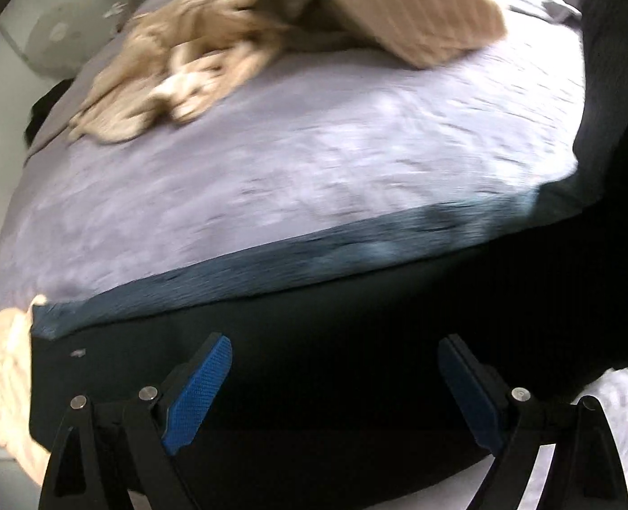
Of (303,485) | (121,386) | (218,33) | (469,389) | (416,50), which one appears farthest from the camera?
(218,33)

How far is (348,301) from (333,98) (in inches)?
7.87

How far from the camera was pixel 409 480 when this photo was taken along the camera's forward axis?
4.89 inches

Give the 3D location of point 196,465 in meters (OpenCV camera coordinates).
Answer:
(-0.090, 0.153, 0.147)

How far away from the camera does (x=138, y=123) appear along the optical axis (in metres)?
0.308

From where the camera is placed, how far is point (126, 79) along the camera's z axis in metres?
0.376

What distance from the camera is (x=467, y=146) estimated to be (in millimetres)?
192

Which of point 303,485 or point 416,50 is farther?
point 416,50

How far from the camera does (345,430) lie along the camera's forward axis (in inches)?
5.70

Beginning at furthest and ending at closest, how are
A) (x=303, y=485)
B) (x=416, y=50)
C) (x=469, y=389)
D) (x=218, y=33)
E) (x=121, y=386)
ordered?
(x=218, y=33) > (x=416, y=50) > (x=121, y=386) > (x=303, y=485) > (x=469, y=389)

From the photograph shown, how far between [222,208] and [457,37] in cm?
30.7

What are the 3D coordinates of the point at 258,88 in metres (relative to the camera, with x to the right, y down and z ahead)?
(-0.068, -0.196, 0.281)

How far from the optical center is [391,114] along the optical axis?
0.739 ft

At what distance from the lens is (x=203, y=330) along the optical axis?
0.183 m

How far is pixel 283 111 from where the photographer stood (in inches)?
10.01

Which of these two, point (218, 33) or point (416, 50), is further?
point (218, 33)

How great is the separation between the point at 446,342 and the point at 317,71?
310 mm

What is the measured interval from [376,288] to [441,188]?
0.093 meters

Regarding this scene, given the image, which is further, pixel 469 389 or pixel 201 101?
pixel 201 101

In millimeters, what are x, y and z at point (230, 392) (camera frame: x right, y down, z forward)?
(-58, 92, 166)

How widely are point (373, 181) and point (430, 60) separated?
0.634 ft

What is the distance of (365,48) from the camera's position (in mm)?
280

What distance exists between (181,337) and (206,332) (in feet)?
0.076
